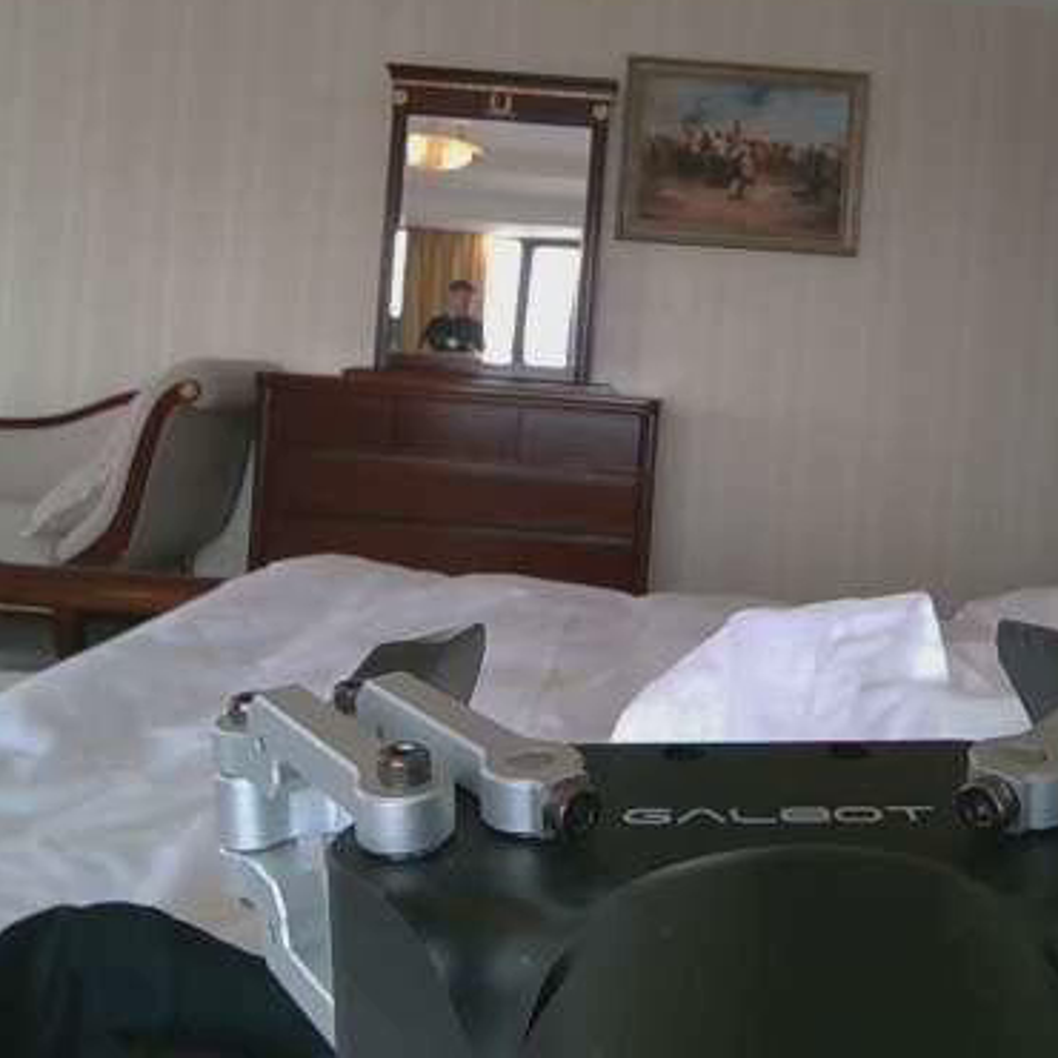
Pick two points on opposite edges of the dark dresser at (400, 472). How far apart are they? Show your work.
Real size: about 110.4 cm
Edge pixels: (258, 463), (649, 490)
Apparent size = sqrt((649 - 258)^2 + (490 - 463)^2) = 392 px
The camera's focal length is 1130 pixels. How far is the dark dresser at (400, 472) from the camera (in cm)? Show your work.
Depth = focal length * real size / apparent size = 1130 * 110.4 / 392 = 318.2 cm
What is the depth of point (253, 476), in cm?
343.1
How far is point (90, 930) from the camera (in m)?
0.508
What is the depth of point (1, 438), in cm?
349.3
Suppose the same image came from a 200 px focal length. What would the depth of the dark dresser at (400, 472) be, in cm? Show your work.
Depth = focal length * real size / apparent size = 200 * 110.4 / 392 = 56.3 cm
